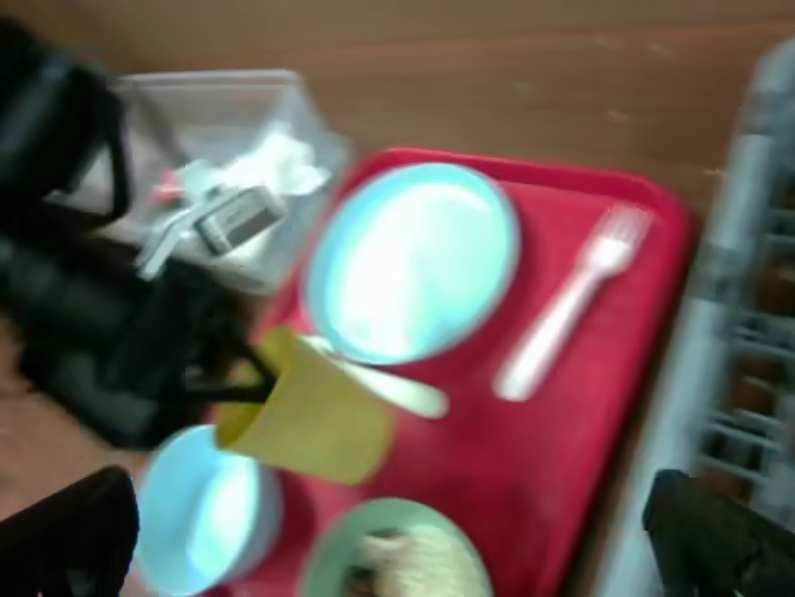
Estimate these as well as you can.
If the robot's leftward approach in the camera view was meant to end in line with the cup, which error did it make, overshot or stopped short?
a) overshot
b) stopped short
b) stopped short
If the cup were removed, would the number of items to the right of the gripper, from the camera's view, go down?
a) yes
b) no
b) no
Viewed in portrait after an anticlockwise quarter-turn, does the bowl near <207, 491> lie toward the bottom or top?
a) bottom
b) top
a) bottom
